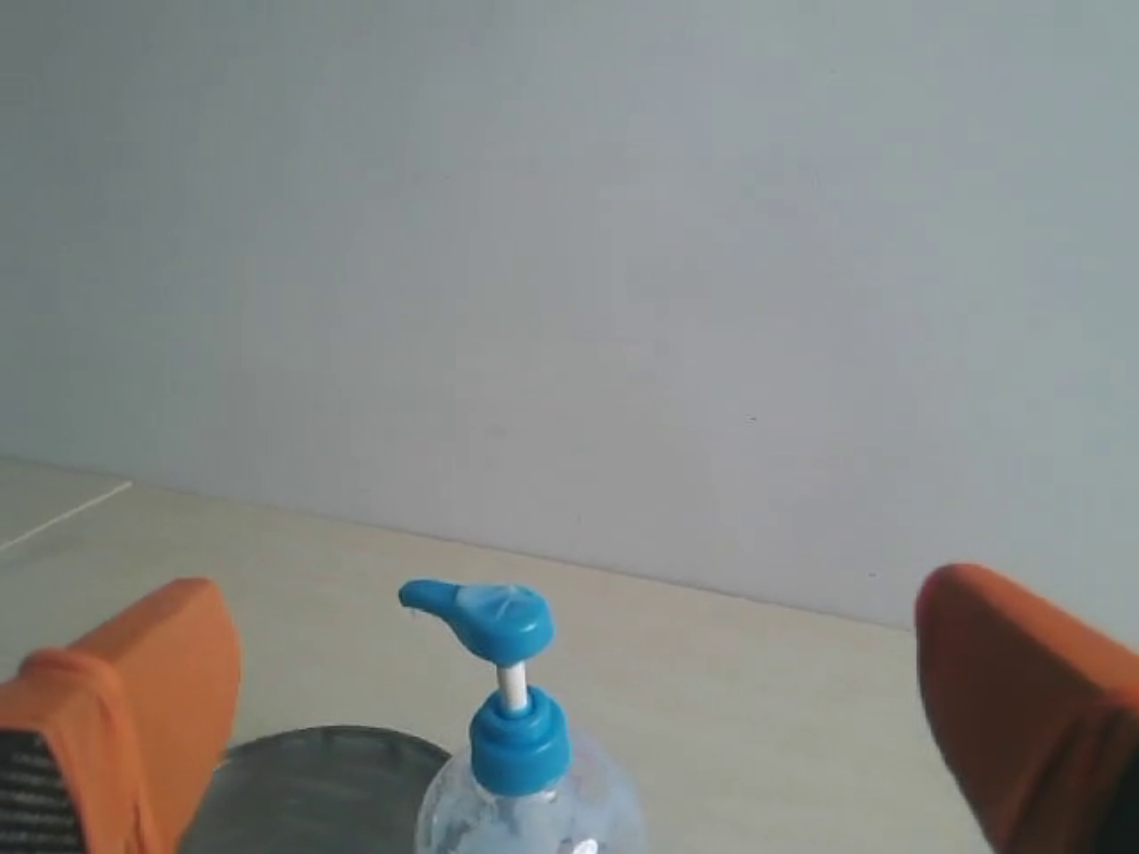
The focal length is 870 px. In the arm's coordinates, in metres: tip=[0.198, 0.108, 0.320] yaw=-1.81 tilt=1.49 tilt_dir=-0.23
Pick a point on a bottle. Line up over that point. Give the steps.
Bottle: at (531, 787)
Where the gripper would land: below the image
Offset right in the image ≈ -0.026 m
Offset up in the image ≈ 0.120 m
Image right, in the arm's axes = (cos(yaw), sin(yaw)) = (cos(-1.81), sin(-1.81)) = (-0.237, -0.972)
Image up, in the arm's axes = (-sin(yaw), cos(yaw)) = (0.972, -0.237)
Move = offset right × image right + offset up × image up = -0.026 × (-0.237, -0.972) + 0.120 × (0.972, -0.237) = (0.123, -0.003) m
Target = tip + move = (0.198, 0.108) + (0.123, -0.003) = (0.321, 0.105) m
Distance to move = √(0.123² + (-0.003)²) = 0.123 m
Lined up to begin with (within 0.02 m)? 0.123 ≥ 0.02, so no
